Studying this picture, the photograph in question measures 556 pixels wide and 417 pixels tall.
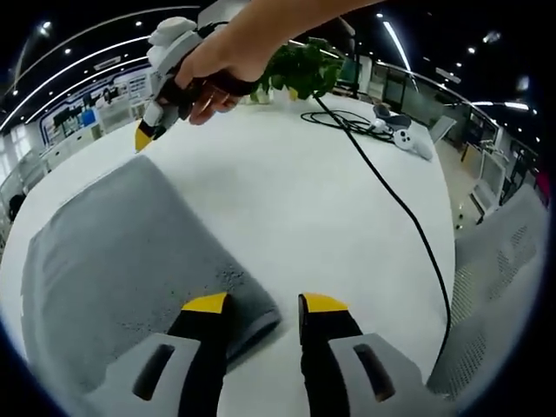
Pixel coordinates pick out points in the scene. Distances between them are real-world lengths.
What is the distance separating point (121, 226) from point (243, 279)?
16.7 centimetres

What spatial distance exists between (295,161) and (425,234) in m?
0.225

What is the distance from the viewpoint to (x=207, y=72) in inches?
5.73

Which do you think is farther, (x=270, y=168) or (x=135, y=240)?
(x=270, y=168)

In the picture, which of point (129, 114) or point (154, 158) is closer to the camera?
point (154, 158)

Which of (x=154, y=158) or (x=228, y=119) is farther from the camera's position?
(x=228, y=119)

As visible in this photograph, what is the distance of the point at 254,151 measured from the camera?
31.1 centimetres

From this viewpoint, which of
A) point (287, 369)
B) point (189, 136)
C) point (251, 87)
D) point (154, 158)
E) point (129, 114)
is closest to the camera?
point (287, 369)

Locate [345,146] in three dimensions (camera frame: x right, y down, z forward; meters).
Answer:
(0.158, -0.142, 0.358)

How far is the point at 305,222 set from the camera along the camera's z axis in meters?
0.188

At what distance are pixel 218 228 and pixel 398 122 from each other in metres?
0.676

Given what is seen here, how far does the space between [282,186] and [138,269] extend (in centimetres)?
19.1

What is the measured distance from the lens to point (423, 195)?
0.240 metres

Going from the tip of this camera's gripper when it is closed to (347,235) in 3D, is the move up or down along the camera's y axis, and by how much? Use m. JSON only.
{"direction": "up", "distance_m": 0.026}

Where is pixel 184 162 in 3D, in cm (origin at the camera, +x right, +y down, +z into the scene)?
(-14.7, -8.3, 28.0)

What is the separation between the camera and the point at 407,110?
13.561 ft

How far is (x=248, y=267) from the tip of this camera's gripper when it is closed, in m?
0.030

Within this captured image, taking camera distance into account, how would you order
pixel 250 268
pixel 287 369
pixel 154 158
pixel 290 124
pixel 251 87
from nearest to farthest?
pixel 287 369, pixel 250 268, pixel 251 87, pixel 154 158, pixel 290 124

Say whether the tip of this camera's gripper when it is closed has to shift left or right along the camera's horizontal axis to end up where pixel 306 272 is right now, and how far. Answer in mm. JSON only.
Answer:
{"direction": "right", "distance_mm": 31}

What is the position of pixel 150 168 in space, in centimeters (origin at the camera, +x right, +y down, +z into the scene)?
(-21.2, -7.8, 26.8)

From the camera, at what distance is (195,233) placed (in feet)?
0.557

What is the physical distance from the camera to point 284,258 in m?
0.156

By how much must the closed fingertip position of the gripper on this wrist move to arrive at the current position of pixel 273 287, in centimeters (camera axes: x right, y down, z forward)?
(0.4, 0.8, 1.1)

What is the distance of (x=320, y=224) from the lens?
0.187 m

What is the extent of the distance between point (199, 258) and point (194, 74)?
0.636ft

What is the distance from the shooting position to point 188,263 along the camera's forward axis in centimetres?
14.4

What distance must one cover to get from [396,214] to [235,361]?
240 millimetres
